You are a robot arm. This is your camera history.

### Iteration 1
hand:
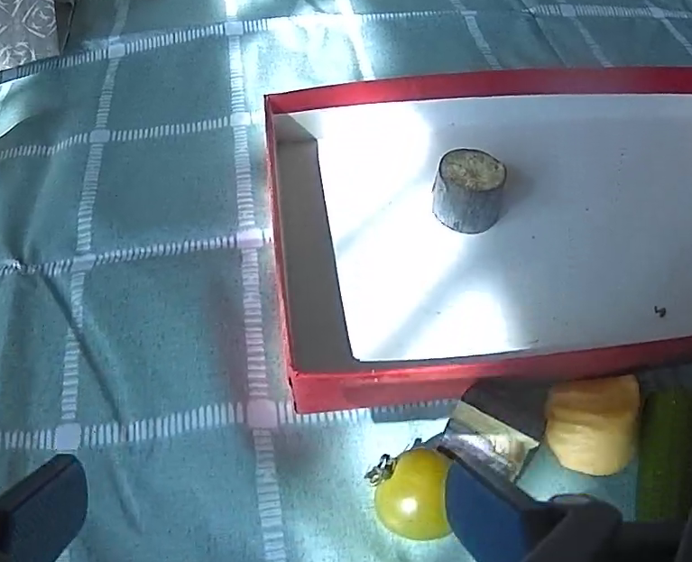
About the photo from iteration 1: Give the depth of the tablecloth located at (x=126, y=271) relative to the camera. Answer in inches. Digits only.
13.1

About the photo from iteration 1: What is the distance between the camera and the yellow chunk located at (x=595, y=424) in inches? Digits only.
10.0


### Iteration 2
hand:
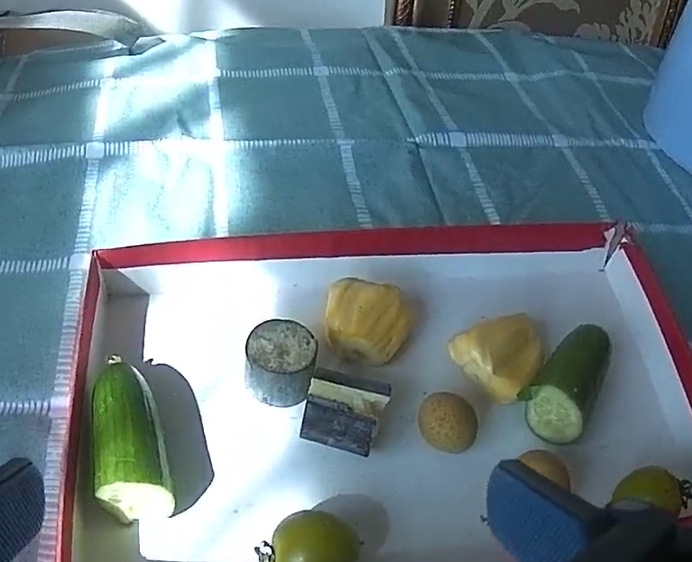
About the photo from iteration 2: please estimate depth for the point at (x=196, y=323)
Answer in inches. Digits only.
14.0

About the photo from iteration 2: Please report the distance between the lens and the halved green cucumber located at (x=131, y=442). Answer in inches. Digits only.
10.6

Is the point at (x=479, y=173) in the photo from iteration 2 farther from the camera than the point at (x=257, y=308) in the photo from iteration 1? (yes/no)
Yes

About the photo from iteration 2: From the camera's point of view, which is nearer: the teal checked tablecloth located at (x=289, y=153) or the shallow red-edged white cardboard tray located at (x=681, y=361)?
shallow red-edged white cardboard tray

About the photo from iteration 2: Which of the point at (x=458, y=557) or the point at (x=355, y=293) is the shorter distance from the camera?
point at (x=458, y=557)

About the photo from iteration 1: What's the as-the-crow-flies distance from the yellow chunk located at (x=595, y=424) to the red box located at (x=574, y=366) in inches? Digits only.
1.1

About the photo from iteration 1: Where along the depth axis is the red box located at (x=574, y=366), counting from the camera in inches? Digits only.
10.7

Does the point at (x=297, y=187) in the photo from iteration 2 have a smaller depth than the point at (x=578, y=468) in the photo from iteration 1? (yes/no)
No

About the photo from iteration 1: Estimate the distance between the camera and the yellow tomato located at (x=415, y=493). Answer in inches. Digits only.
9.3

